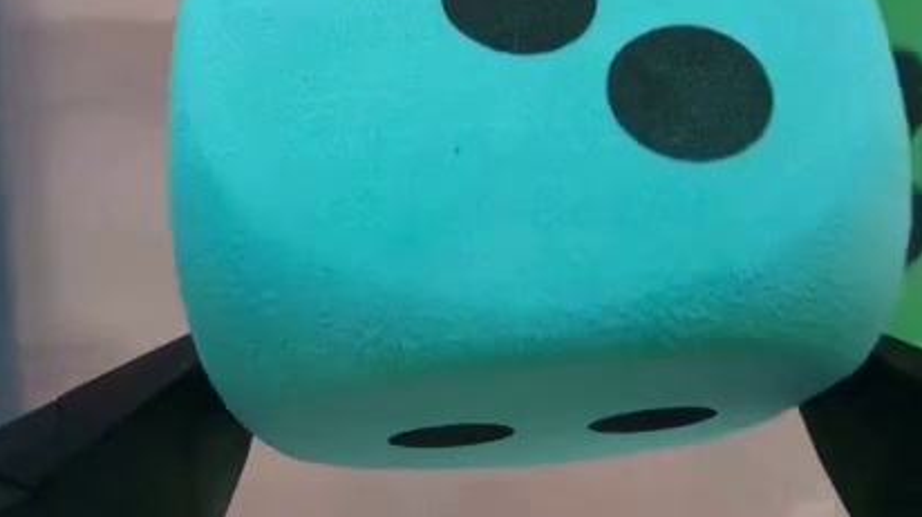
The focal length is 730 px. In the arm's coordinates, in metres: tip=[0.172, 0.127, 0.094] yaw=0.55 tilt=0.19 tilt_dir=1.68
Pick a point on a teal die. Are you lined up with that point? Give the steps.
Teal die: pixel (513, 137)
Spot straight below the gripper: (532, 336)
Offset right in the picture: about -0.008 m
Offset up in the picture: about 0.032 m
Picture right, in the arm's axes = (cos(yaw), sin(yaw)) = (cos(0.55), sin(0.55)) = (0.853, 0.523)
Picture up, in the arm's axes = (-sin(yaw), cos(yaw)) = (-0.523, 0.853)
Move = offset right * picture right + offset up * picture up = -0.008 * (0.853, 0.523) + 0.032 * (-0.523, 0.853) = (-0.024, 0.023) m
Target = tip + move = (0.172, 0.127) + (-0.024, 0.023) = (0.148, 0.150) m
Distance to move = sqrt((-0.024)^2 + 0.023^2) = 0.033 m
Lined up (within 0.02 m)? 0.033 >= 0.02, so no
